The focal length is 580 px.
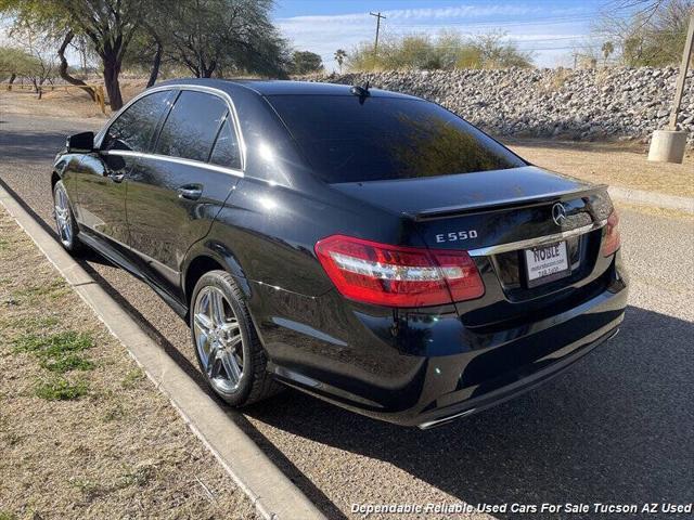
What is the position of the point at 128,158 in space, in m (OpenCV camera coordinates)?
(-1.54, -0.71, 4.11)

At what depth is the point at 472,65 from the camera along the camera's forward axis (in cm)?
3712

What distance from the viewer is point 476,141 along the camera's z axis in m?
3.58

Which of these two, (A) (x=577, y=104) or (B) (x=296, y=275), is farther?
(A) (x=577, y=104)

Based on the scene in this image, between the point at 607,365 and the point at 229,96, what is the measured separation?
9.21ft

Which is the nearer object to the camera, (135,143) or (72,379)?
(72,379)

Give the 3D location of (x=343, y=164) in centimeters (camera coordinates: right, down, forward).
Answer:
(-2, -47, 287)

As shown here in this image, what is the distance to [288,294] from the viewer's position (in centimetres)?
258

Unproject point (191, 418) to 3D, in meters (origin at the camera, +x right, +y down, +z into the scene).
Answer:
(-0.76, 0.77, 2.84)

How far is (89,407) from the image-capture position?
2.97m

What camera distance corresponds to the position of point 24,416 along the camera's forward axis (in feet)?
9.44

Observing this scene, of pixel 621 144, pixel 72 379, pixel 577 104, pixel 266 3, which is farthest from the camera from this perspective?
pixel 266 3

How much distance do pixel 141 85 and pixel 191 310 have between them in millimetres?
58157

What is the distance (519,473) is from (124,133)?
3592 millimetres

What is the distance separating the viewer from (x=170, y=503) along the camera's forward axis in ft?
7.64

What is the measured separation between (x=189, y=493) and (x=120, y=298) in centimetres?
255

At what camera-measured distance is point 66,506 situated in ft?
7.52

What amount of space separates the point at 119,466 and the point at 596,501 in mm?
2046

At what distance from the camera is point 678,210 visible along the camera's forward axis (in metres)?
8.66

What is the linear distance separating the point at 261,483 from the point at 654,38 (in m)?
28.7

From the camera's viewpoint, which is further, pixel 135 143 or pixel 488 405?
pixel 135 143

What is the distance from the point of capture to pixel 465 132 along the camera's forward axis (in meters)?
3.66

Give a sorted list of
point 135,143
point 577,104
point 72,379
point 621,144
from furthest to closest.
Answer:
point 577,104
point 621,144
point 135,143
point 72,379
